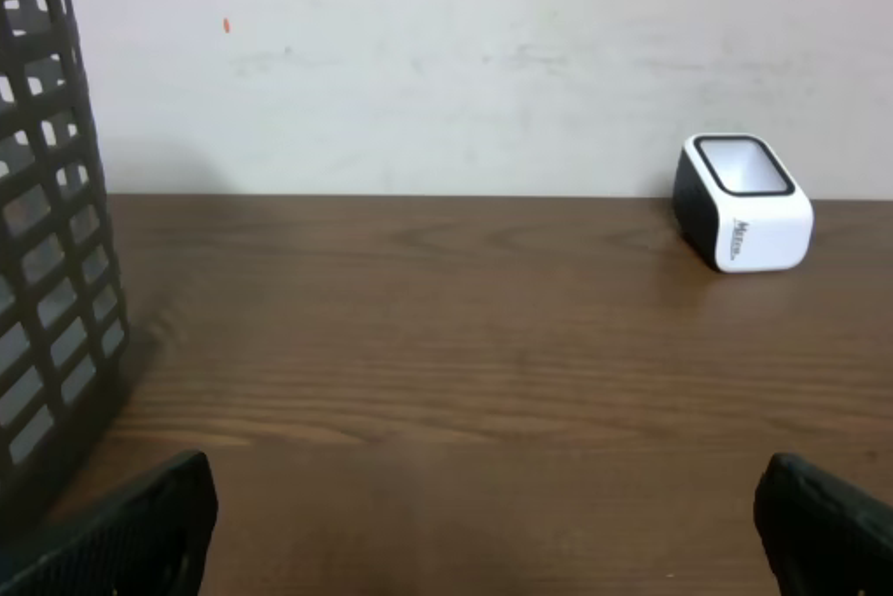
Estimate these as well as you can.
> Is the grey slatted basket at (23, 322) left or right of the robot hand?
Left
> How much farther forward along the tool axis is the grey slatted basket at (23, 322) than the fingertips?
0.139 m
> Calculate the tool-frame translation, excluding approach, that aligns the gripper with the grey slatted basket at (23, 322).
Left by 0.199 m, down by 0.050 m
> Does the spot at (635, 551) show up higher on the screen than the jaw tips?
No
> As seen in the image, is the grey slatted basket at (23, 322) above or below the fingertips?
Above
